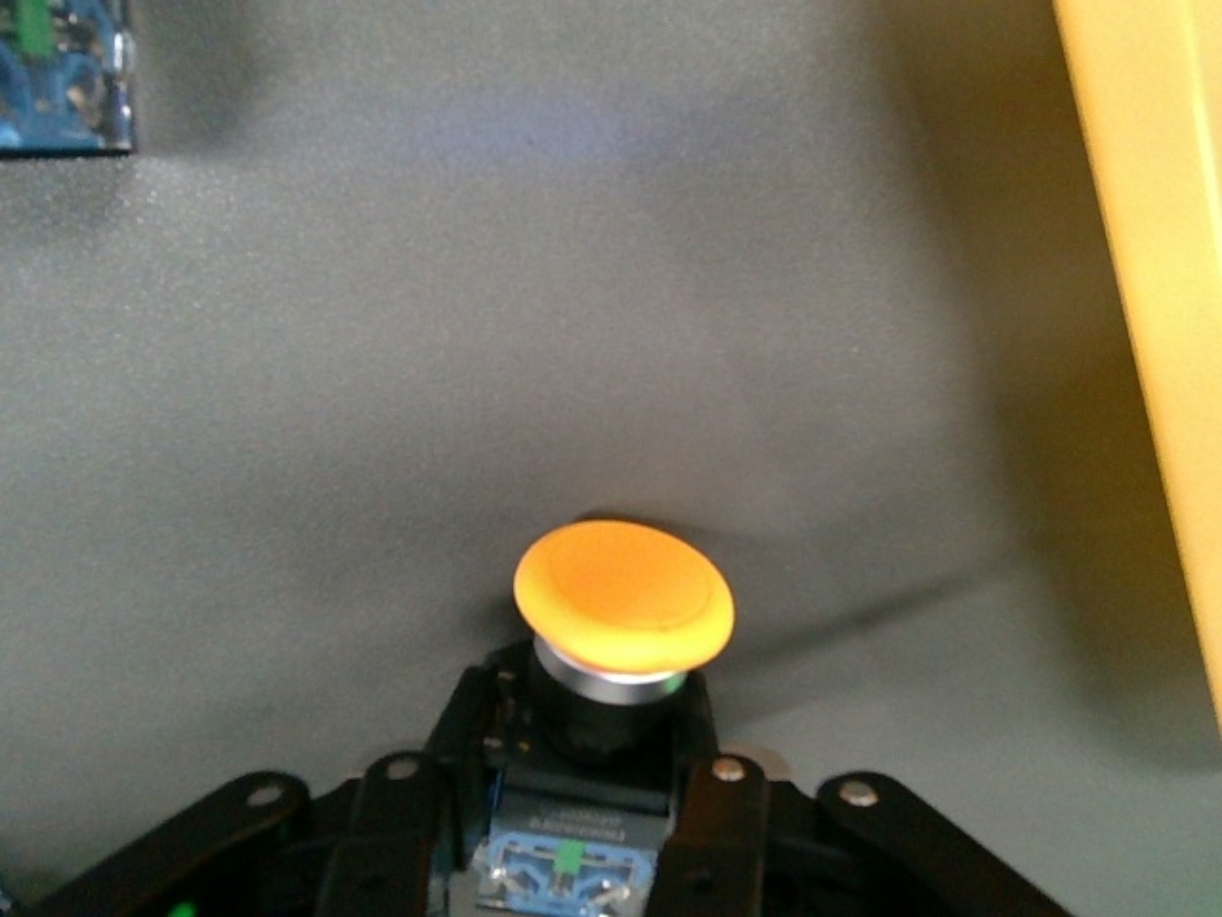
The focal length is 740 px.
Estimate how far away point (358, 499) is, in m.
0.143
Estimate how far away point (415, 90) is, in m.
0.117
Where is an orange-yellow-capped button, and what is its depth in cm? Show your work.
Position in the image: (617, 593)
Opposite edges: (516, 597), (730, 597)
Size in the image = 730 − 516 = 214 px
True size ≈ 3.8 cm
Depth = focal length × true size ÷ size in the image = 740 × 3.8 ÷ 214 = 13.1 cm
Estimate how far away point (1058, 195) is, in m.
0.126
